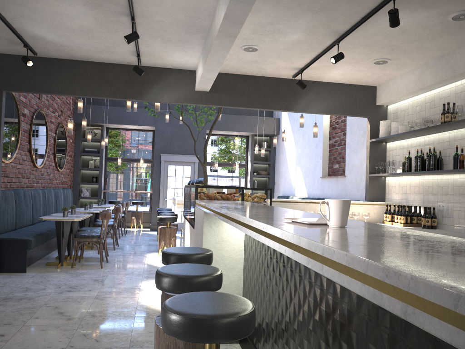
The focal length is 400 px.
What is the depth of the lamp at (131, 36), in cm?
413.4
